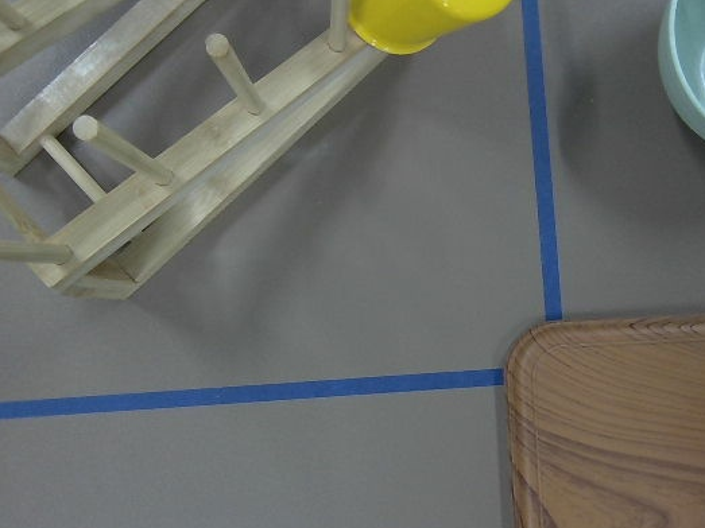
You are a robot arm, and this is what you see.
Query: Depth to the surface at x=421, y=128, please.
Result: 15.1 in
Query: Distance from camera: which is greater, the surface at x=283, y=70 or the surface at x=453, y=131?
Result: the surface at x=453, y=131
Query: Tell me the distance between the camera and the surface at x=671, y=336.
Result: 13.9 in
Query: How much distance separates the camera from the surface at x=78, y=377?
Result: 14.9 in
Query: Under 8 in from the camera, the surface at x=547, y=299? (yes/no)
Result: no
